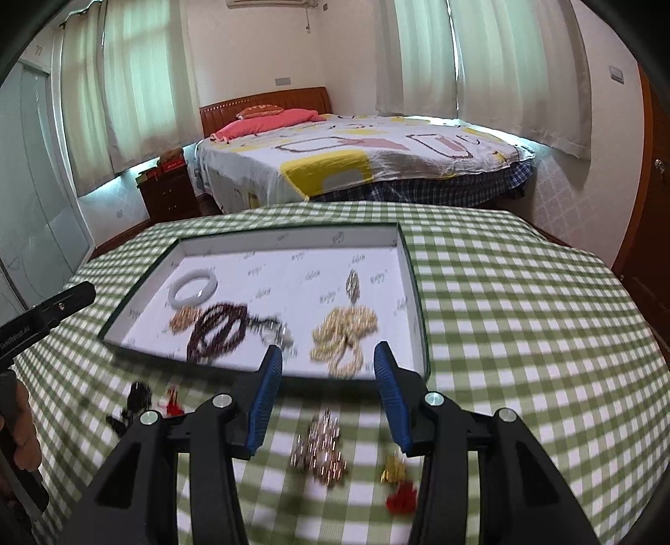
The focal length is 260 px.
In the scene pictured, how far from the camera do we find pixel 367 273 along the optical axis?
0.931ft

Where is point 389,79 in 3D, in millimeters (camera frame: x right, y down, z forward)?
(495, -1618, 1451)

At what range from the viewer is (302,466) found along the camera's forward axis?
0.139 metres

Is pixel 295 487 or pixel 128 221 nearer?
pixel 295 487

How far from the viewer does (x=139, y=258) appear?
0.405 metres

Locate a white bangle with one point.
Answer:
(193, 289)

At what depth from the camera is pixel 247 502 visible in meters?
0.119

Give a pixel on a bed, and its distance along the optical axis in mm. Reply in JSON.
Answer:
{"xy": [355, 163], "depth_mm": 538}

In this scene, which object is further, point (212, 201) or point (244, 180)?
point (212, 201)

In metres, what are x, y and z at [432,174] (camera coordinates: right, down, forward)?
(0.321, -0.342, 0.667)

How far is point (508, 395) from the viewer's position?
5.98 inches

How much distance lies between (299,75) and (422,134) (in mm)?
2130

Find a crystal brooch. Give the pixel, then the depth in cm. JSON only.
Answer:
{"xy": [353, 285], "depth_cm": 26.9}

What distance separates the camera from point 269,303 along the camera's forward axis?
26.5 centimetres

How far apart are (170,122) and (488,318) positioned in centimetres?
256.7

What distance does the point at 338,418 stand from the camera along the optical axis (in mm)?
166

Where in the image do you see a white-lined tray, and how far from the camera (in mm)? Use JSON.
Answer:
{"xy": [413, 294], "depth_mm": 215}

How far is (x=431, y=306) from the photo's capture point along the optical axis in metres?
0.238

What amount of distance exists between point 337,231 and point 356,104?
8.097 feet

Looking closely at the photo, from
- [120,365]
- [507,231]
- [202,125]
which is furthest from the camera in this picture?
[202,125]

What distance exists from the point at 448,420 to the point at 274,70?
2.980 meters

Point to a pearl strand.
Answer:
(346, 331)
